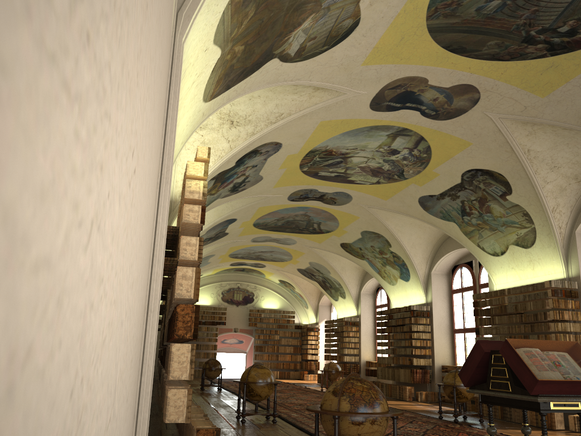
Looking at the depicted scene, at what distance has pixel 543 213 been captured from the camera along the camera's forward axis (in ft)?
46.2

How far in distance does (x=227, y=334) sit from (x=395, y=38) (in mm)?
30266

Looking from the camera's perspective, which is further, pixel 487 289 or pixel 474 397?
pixel 487 289

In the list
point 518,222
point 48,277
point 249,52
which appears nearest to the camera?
point 48,277

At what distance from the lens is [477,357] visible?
7881 millimetres

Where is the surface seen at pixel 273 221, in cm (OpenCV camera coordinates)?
(-75, -29, 2259)

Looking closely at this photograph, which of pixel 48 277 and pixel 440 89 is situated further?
pixel 440 89

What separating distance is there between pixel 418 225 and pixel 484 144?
282 inches

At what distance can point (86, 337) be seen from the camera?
0.76 meters

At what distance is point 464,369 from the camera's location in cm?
817

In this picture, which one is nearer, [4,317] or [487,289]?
[4,317]

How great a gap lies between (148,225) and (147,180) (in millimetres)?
758

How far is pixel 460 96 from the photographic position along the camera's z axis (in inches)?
451

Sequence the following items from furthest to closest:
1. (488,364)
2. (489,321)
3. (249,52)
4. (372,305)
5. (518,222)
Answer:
(372,305), (489,321), (518,222), (488,364), (249,52)

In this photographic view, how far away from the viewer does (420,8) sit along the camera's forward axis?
8363 mm

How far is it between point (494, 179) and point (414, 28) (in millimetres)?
6851

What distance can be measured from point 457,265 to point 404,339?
154 inches

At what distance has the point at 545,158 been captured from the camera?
42.5 feet

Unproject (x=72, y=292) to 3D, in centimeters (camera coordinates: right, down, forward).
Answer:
(-26, 8, 60)

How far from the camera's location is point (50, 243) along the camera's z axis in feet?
1.52

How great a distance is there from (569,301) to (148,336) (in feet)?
43.2

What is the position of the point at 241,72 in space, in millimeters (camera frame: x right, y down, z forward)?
(-731, -2309, 7493)

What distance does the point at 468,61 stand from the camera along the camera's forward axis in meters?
10.1
